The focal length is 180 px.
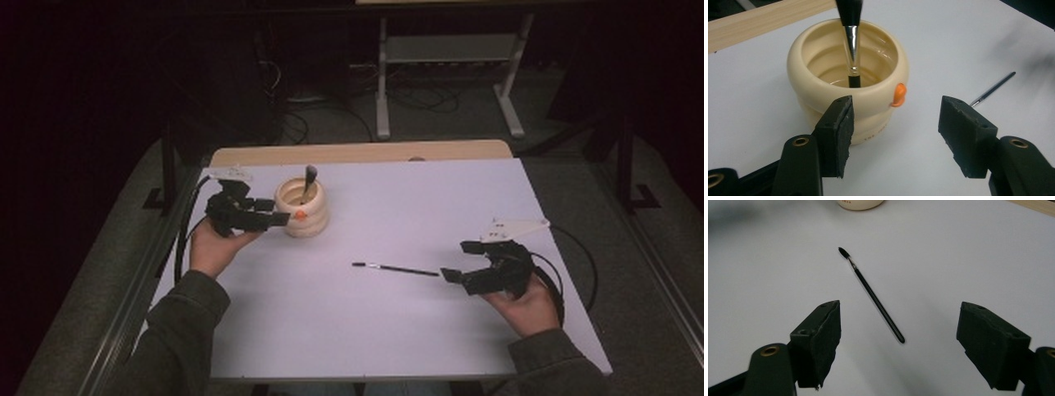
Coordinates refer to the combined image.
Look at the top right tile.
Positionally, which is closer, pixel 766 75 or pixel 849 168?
pixel 849 168

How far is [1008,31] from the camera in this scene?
0.402 m

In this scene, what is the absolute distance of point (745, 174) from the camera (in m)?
0.171

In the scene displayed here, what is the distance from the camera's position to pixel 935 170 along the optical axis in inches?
8.14

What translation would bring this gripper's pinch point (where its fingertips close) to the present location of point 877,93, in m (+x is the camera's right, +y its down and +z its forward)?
(-0.013, -0.011, 0.016)

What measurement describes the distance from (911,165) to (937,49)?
0.214m

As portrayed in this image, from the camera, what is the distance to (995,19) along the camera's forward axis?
1.379 ft

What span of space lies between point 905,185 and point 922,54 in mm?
211

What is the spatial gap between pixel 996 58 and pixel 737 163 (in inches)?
16.80

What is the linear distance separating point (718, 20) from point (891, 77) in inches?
13.36

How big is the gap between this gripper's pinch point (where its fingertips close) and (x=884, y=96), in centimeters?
2.3

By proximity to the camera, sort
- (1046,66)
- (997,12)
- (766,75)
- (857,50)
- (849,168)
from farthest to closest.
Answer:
1. (997,12)
2. (1046,66)
3. (766,75)
4. (849,168)
5. (857,50)

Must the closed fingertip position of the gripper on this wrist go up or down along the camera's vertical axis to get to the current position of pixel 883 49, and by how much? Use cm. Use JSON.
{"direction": "up", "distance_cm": 5.5}

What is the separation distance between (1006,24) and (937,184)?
0.422 meters

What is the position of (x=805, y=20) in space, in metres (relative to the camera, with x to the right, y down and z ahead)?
(-0.129, -0.132, 0.301)

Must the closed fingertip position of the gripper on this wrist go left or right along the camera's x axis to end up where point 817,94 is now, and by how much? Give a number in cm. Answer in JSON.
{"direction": "left", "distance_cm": 5.5}

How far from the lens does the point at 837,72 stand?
0.712ft

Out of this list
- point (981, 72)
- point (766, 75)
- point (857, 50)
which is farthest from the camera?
point (981, 72)

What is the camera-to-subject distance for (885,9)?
361 mm

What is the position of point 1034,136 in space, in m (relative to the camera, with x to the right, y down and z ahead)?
(0.225, 0.057, 0.259)

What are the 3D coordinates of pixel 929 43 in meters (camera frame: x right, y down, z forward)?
(0.088, -0.101, 0.328)

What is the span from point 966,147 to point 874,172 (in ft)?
0.453

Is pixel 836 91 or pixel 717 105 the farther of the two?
pixel 717 105

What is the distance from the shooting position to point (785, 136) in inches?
7.69

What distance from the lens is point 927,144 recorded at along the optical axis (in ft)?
0.729

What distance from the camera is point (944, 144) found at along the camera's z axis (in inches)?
8.91

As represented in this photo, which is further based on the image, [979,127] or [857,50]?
[857,50]
